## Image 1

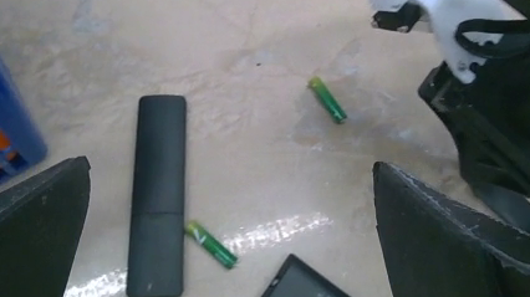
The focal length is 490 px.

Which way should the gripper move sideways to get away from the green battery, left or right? Right
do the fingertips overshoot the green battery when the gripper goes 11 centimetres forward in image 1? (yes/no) Yes
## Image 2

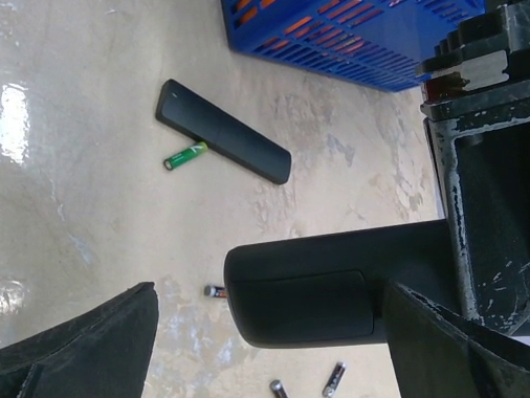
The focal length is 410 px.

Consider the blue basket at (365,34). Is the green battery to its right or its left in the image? Left
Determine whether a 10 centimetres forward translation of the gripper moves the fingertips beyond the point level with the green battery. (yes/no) No
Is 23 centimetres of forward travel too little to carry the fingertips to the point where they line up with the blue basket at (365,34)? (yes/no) Yes
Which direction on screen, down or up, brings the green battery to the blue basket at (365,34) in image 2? Up
